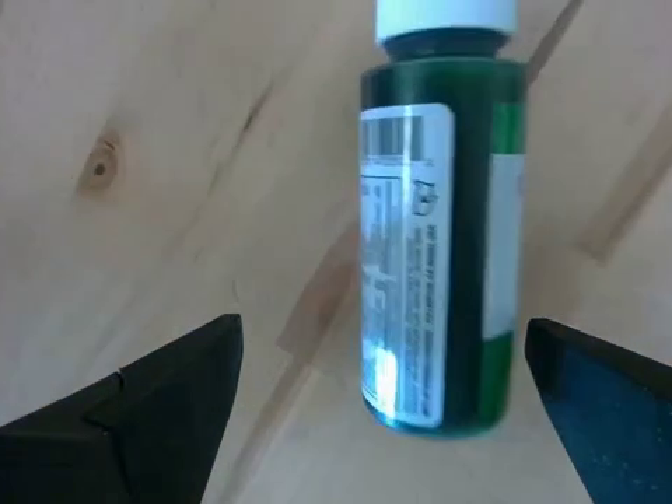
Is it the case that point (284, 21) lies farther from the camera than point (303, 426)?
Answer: No.
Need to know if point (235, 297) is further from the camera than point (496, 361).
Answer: Yes.
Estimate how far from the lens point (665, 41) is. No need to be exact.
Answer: Approx. 0.11 m.
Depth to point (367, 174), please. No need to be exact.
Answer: Approx. 0.09 m.
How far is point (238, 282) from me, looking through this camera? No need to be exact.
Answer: Approx. 0.12 m.
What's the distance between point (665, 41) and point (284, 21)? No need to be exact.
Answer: Approx. 0.09 m.
